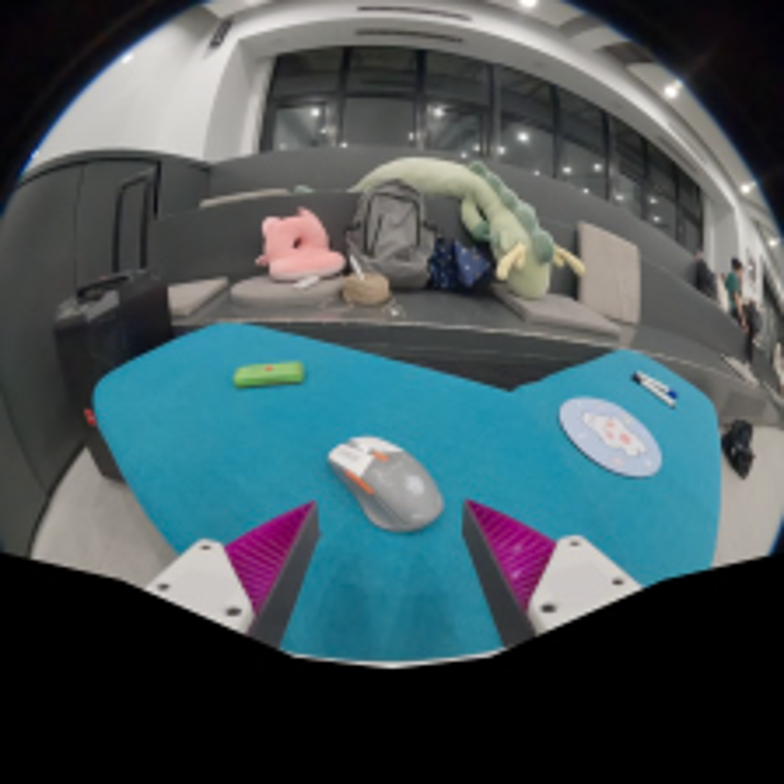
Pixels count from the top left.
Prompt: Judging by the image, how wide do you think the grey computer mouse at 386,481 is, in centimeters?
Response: 6.0 centimeters.

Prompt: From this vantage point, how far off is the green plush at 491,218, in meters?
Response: 1.021 meters.

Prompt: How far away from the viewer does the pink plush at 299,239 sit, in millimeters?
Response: 1072 millimeters.

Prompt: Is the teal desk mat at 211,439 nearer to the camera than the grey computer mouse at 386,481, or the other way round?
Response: The grey computer mouse.

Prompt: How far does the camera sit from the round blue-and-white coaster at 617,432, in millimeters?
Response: 376 millimeters.

